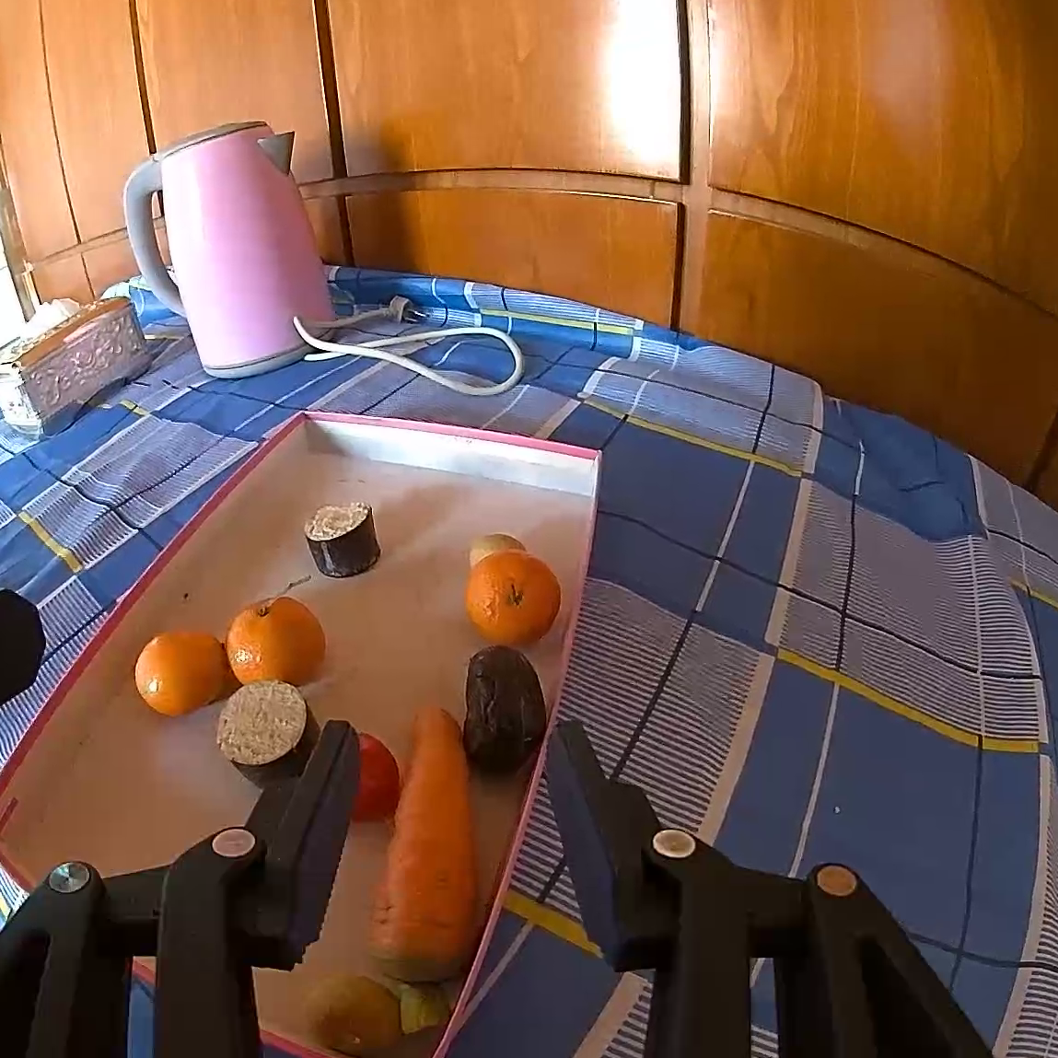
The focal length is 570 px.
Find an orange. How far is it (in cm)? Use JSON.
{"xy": [277, 641], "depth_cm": 20.6}
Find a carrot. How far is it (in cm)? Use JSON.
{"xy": [425, 911], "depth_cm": 13.7}
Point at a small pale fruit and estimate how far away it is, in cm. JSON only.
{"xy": [497, 541], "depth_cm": 25.4}
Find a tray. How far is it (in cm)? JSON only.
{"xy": [119, 786], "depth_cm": 19.1}
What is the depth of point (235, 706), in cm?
19.0
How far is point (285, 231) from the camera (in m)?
0.417
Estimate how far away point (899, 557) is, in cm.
26.5
